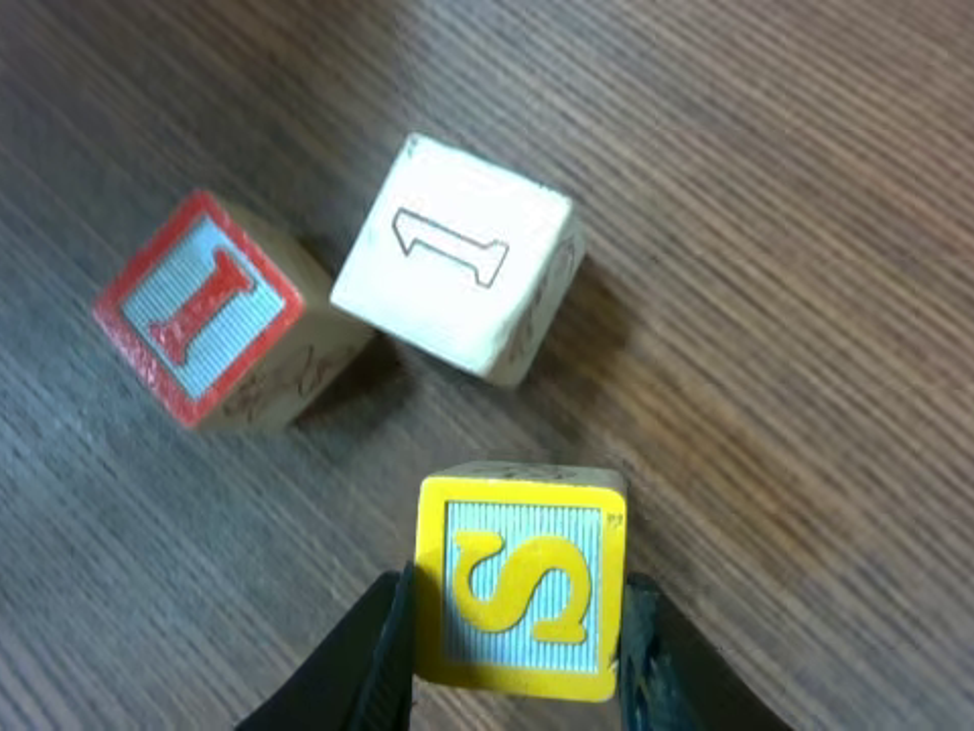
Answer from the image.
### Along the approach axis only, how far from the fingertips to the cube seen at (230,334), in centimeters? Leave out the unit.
3

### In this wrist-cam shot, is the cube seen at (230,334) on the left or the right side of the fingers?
left

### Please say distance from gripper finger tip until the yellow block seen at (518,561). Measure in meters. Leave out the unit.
0.01

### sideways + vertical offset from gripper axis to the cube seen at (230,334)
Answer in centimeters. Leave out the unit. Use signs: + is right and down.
-5, -3

